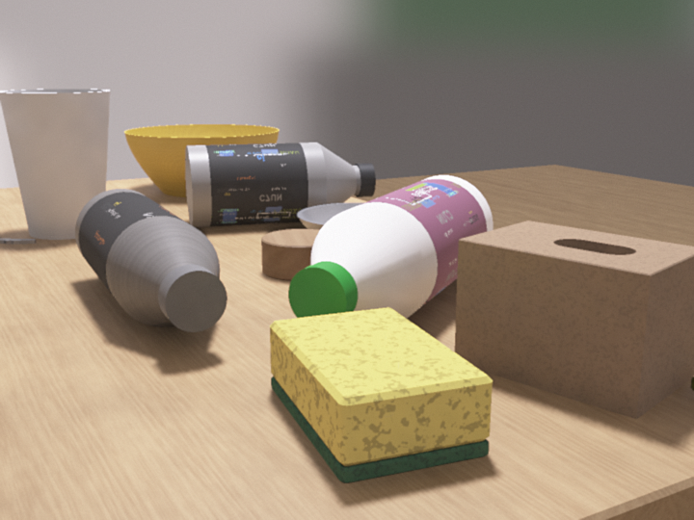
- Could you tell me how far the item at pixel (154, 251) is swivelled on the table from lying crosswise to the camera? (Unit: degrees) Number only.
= 63
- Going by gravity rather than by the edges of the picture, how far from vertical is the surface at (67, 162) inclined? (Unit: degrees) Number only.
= 6
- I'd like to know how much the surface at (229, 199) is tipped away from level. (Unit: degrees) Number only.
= 79
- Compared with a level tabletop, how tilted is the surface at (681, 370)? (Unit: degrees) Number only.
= 90
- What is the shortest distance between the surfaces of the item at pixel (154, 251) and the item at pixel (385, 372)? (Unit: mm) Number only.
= 48
